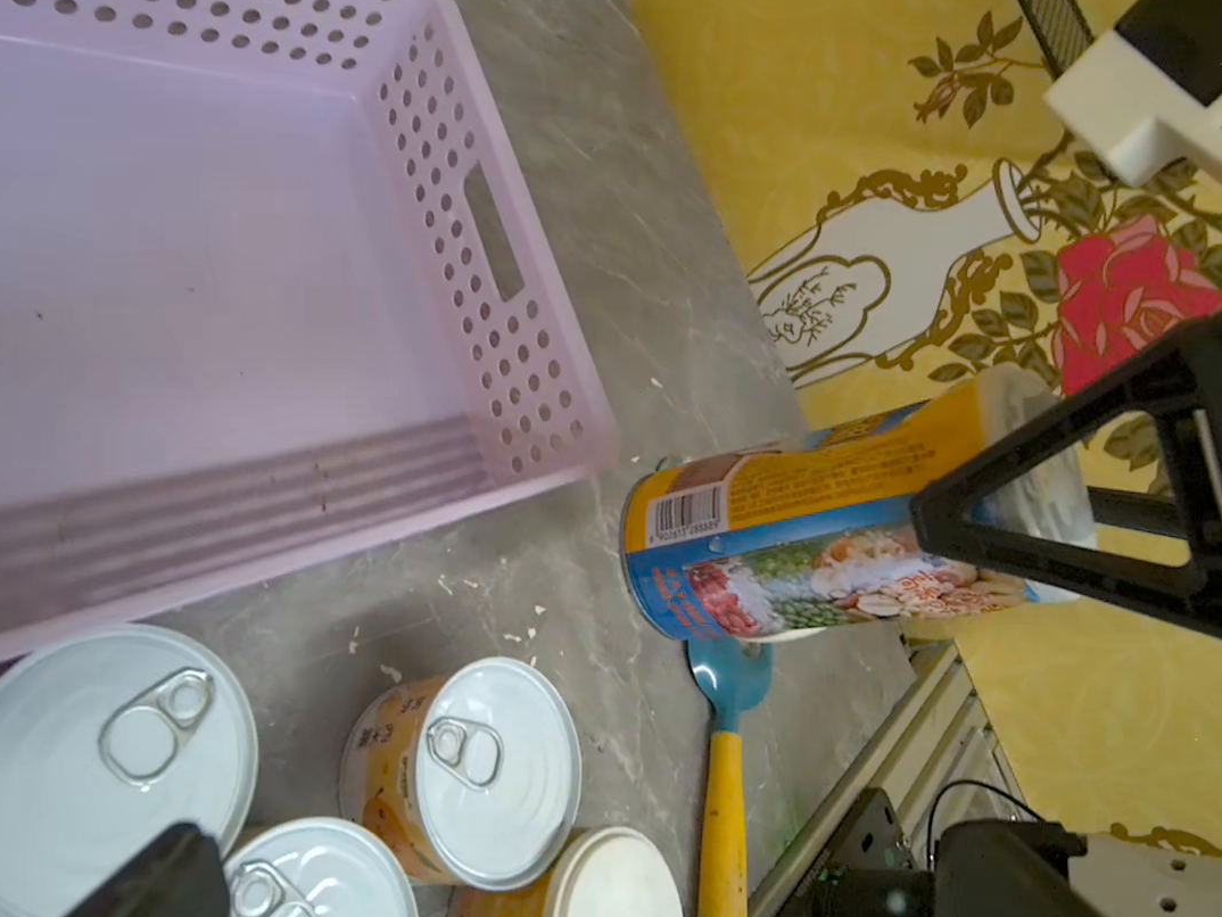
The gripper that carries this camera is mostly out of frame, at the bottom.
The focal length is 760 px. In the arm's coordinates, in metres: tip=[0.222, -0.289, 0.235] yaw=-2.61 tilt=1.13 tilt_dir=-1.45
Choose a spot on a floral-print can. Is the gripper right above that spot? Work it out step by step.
Floral-print can: pixel (767, 540)
Where the gripper would land: (113, 883)
Offset right in the image ≈ 0.129 m
Offset up in the image ≈ 0.091 m
Image right, in the arm's axes = (cos(yaw), sin(yaw)) = (cos(-2.61), sin(-2.61)) = (-0.862, -0.507)
Image up, in the arm's axes = (-sin(yaw), cos(yaw)) = (0.507, -0.862)
Move = offset right × image right + offset up × image up = 0.129 × (-0.862, -0.507) + 0.091 × (0.507, -0.862) = (-0.065, -0.144) m
Target = tip + move = (0.222, -0.289) + (-0.065, -0.144) = (0.157, -0.433) m
Distance to move = √((-0.065)² + (-0.144)²) = 0.158 m
Lined up (within 0.02 m)? 0.158 ≥ 0.02, so no
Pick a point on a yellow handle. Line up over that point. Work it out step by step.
Yellow handle: pixel (721, 901)
Where the gripper would land: (113, 883)
Offset right in the image ≈ 0.279 m
Offset up in the image ≈ -0.006 m
Image right, in the arm's axes = (cos(yaw), sin(yaw)) = (cos(-2.61), sin(-2.61)) = (-0.862, -0.507)
Image up, in the arm's axes = (-sin(yaw), cos(yaw)) = (0.507, -0.862)
Move = offset right × image right + offset up × image up = 0.279 × (-0.862, -0.507) + (-0.006) × (0.507, -0.862) = (-0.244, -0.136) m
Target = tip + move = (0.222, -0.289) + (-0.244, -0.136) = (-0.022, -0.425) m
Distance to move = √((-0.244)² + (-0.136)²) = 0.279 m
Already lined up (within 0.02 m)? 0.279 ≥ 0.02, so no
